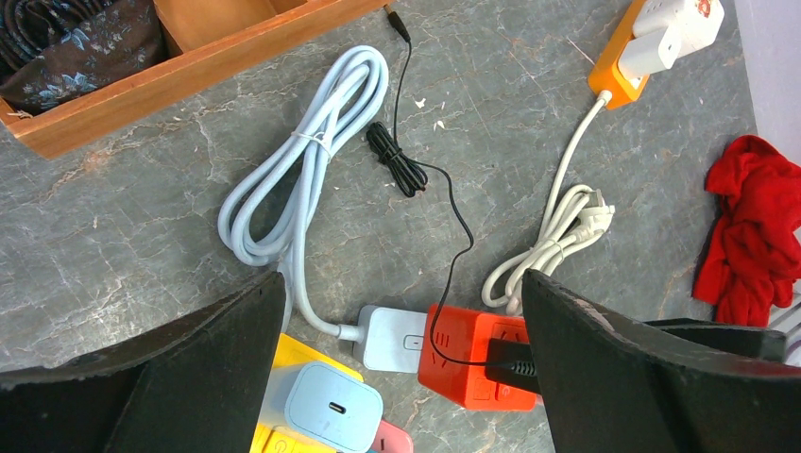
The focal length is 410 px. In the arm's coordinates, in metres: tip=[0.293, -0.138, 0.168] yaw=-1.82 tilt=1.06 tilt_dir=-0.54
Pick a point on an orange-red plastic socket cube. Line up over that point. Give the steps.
Orange-red plastic socket cube: at (466, 330)
Spot straight below the gripper: (303, 276)
Gap right in the image ≈ 0.086 m
Gap up in the image ≈ -0.035 m
Image right, in the arm's axes = (cos(yaw), sin(yaw)) = (cos(-1.82), sin(-1.82)) = (-0.247, -0.969)
Image up, in the arm's axes = (-sin(yaw), cos(yaw)) = (0.969, -0.247)
Move = gap right × image right + gap up × image up = 0.086 × (-0.247, -0.969) + (-0.035) × (0.969, -0.247) = (-0.055, -0.075) m
Target = tip + move = (0.293, -0.138) + (-0.055, -0.075) = (0.238, -0.213) m
Length of the move = √((-0.055)² + (-0.075)²) = 0.093 m
Lined up already (within 0.02 m)? 0.093 ≥ 0.02, so no
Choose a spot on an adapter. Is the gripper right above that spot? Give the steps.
Adapter: at (387, 349)
Spot straight below the gripper: (303, 276)
Gap right in the image ≈ 0.054 m
Gap up in the image ≈ -0.051 m
Image right, in the arm's axes = (cos(yaw), sin(yaw)) = (cos(-1.82), sin(-1.82)) = (-0.247, -0.969)
Image up, in the arm's axes = (-sin(yaw), cos(yaw)) = (0.969, -0.247)
Move = gap right × image right + gap up × image up = 0.054 × (-0.247, -0.969) + (-0.051) × (0.969, -0.247) = (-0.063, -0.040) m
Target = tip + move = (0.293, -0.138) + (-0.063, -0.040) = (0.230, -0.178) m
Length of the move = √((-0.063)² + (-0.040)²) = 0.075 m
Lined up (within 0.02 m)? 0.075 ≥ 0.02, so no
